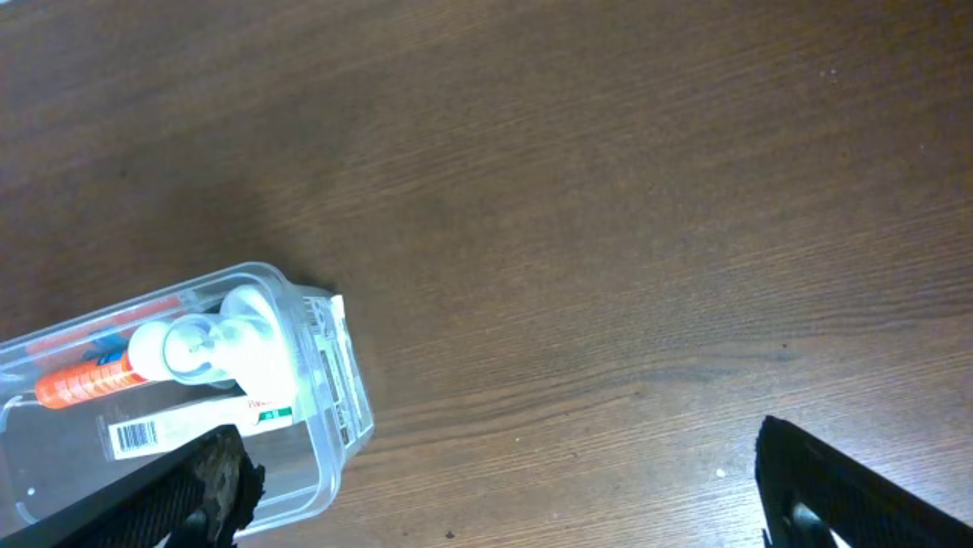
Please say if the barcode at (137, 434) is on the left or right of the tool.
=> left
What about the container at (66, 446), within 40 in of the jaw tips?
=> Yes
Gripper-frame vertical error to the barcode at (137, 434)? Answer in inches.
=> down by 5.8
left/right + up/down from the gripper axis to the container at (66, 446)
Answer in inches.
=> left by 12.5, down by 8.0
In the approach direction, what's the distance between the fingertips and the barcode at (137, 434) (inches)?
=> 6.4
